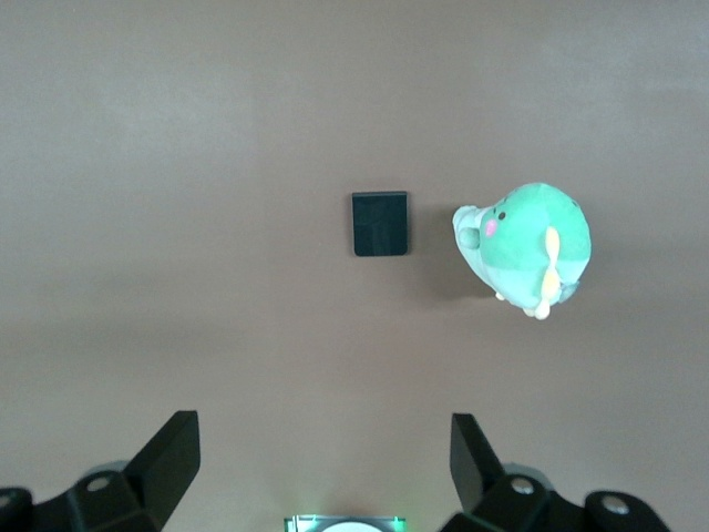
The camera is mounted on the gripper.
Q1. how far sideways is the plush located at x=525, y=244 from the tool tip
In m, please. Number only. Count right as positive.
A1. 0.169

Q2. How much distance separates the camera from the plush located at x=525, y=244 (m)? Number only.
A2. 0.397

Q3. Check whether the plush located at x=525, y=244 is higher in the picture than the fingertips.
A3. yes

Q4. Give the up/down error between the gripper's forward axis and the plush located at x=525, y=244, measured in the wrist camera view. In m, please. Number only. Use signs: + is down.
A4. -0.054

